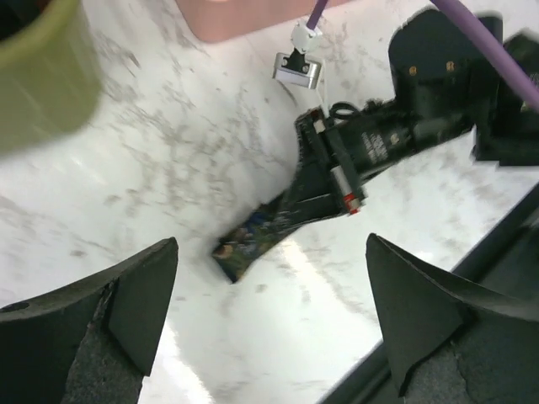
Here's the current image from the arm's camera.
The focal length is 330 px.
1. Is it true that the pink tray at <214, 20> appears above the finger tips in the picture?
yes
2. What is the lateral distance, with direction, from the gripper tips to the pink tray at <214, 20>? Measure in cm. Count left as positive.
+6.3
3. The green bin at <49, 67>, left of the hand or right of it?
left
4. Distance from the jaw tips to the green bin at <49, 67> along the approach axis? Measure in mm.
129
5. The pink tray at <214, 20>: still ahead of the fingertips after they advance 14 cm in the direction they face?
yes
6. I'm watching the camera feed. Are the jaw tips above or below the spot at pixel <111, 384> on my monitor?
above
